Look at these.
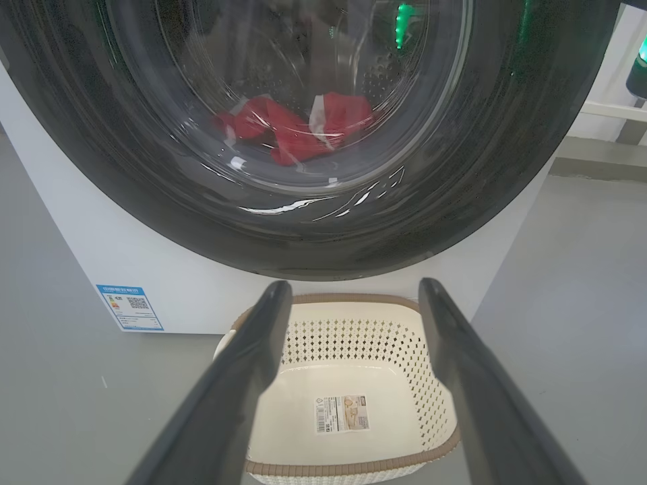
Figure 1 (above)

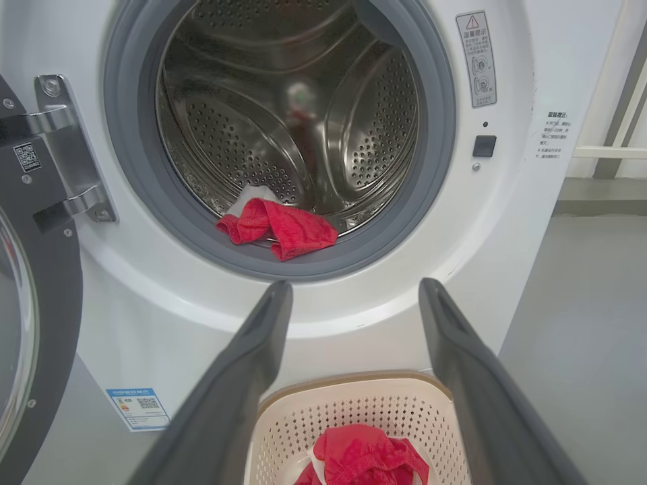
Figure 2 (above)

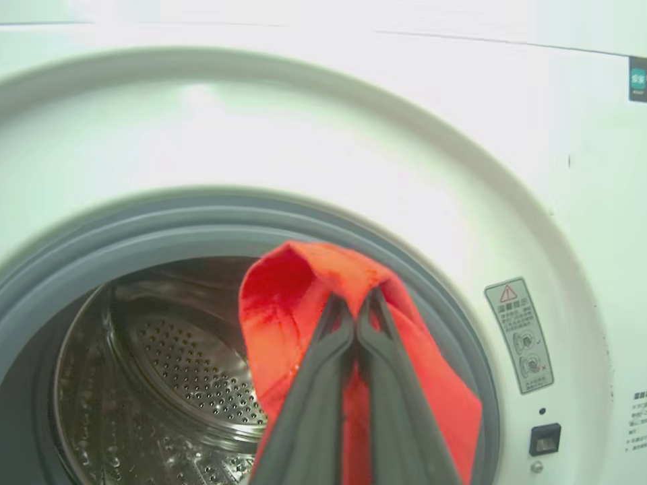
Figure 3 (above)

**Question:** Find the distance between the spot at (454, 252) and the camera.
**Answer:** Approx. 182 millimetres

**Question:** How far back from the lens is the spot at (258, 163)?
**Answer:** Approx. 167 millimetres

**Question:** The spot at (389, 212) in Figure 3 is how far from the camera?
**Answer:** Approx. 176 millimetres

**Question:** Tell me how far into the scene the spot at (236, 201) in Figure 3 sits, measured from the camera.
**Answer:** Approx. 168 millimetres

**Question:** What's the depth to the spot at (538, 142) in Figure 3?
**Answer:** Approx. 161 millimetres

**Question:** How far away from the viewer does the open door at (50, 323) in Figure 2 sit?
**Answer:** Approx. 303 millimetres

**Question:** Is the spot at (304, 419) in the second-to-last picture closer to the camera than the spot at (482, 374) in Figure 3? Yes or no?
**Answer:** No

